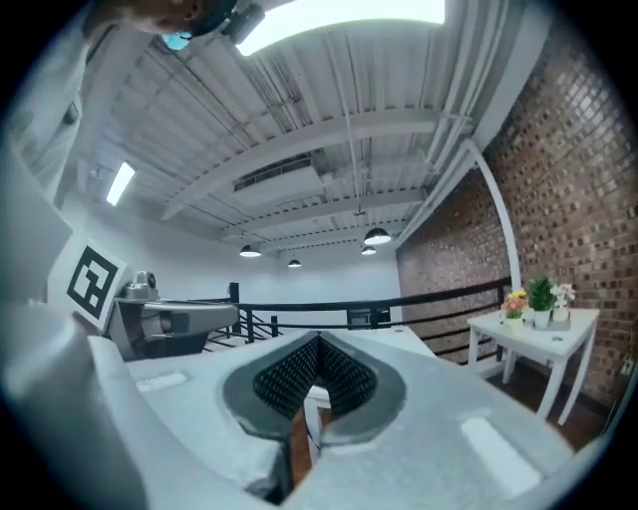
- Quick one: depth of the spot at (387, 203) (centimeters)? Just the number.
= 300
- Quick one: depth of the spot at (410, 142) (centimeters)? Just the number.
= 170
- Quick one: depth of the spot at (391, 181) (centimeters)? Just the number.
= 268
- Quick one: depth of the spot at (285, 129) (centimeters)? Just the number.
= 152
